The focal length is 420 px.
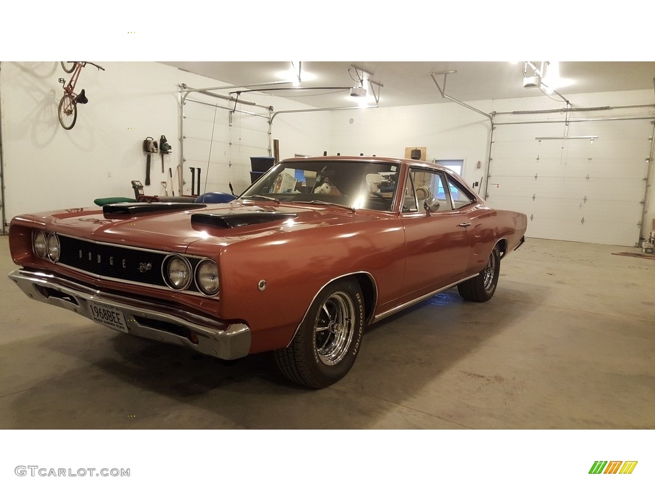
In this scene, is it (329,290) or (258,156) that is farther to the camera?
(258,156)

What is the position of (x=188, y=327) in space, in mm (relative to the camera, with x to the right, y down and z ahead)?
(-621, 367, 1854)

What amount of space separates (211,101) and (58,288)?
401 inches

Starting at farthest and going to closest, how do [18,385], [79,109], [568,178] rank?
1. [568,178]
2. [79,109]
3. [18,385]

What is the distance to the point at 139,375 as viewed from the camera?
8.45 ft

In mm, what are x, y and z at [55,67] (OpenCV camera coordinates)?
(-5368, -3522, 8219)

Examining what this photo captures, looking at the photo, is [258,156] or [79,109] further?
[258,156]

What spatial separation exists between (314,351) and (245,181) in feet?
36.4

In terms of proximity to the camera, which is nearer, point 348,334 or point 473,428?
point 473,428

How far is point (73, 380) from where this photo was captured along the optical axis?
2486mm

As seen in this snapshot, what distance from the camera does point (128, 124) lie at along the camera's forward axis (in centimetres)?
959

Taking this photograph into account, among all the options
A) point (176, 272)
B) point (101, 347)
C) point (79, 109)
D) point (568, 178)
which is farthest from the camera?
point (568, 178)

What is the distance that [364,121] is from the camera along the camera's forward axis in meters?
15.8

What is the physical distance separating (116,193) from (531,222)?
11.5 meters

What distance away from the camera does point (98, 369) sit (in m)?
2.64

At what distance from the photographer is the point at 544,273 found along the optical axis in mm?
6707

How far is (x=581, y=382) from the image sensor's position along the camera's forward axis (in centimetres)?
278

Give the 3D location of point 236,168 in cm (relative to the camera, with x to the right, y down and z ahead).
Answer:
(-274, -231, 1248)

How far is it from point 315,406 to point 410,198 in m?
1.73

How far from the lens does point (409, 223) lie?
2.98m

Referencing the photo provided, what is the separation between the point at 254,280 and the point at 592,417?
2045mm

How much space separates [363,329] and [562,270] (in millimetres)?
5748

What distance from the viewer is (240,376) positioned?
2609 mm
